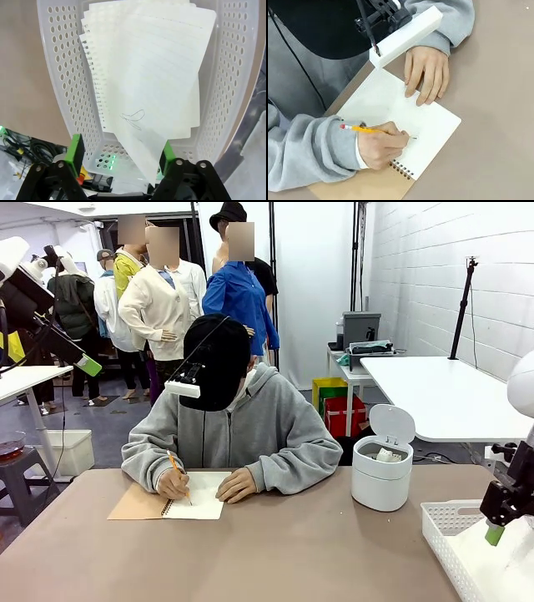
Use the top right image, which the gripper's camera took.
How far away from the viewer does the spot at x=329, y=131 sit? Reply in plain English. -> The depth of the spot at x=329, y=131 is 54.4 centimeters.
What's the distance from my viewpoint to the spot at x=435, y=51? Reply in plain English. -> The distance from the camera to the spot at x=435, y=51 comes out to 59.5 centimeters.
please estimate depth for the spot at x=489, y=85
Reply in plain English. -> The spot at x=489, y=85 lies at roughly 60.1 centimeters from the camera.
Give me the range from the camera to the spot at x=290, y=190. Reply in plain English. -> From where the picture was taken, the spot at x=290, y=190 is about 59.3 centimeters away.
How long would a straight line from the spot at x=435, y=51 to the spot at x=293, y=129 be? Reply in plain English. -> The Euclidean distance from the spot at x=435, y=51 to the spot at x=293, y=129 measures 29.9 centimeters.
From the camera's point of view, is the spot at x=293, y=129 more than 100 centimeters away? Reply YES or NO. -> NO
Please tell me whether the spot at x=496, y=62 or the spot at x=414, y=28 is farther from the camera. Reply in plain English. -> In terms of distance to the camera, between the spot at x=496, y=62 and the spot at x=414, y=28 the larger belongs to the spot at x=496, y=62.
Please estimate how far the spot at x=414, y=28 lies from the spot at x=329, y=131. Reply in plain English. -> The real-world distance between the spot at x=414, y=28 and the spot at x=329, y=131 is approximately 23.8 centimeters.
